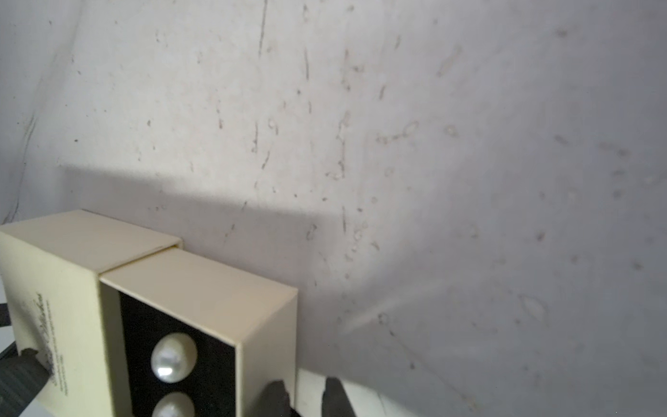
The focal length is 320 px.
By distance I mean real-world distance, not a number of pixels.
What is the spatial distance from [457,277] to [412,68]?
50 mm

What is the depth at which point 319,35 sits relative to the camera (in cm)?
8.8

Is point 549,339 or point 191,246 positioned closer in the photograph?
point 549,339

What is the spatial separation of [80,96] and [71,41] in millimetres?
22

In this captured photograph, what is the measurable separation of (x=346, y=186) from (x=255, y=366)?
54 millimetres

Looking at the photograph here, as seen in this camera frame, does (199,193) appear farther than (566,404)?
Yes

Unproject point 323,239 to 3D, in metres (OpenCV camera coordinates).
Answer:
(-0.004, 0.009, 0.100)

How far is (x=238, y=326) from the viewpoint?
0.286 ft

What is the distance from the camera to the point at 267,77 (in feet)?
0.32

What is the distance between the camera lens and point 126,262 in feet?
0.36

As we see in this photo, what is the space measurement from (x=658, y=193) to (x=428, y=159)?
0.04 m

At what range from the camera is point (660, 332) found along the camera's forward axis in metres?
0.07

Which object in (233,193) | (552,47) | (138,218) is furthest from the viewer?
(138,218)

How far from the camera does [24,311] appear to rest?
0.13 meters

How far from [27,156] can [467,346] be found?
0.773 ft

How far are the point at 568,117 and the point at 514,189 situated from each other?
1.6 cm

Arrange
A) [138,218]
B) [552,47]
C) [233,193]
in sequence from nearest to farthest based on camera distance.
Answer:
[552,47], [233,193], [138,218]

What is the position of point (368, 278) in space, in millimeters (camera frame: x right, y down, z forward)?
(10, 19, 96)

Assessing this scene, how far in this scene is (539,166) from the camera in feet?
0.24

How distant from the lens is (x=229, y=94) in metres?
0.10

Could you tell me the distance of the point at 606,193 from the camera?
71mm

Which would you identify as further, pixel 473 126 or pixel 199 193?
pixel 199 193

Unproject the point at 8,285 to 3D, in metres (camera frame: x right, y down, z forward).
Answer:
(-0.148, 0.033, 0.131)
